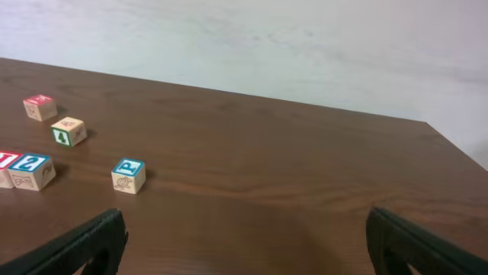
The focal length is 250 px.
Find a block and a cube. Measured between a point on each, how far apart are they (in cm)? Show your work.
Block: pixel (31, 171), depth ≈ 27.8 cm
Cube: pixel (69, 129), depth ≈ 35.1 cm
Offset in the image plane ≈ 5.0 cm
Depth offset = 35.1 - 27.8 = 7.3 cm
Straight-line distance = √(offset in the image plane² + depth offset²) = √(5.0² + 7.3²) = 8.8 cm
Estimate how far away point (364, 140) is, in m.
0.53
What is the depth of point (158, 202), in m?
0.31
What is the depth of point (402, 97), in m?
0.64
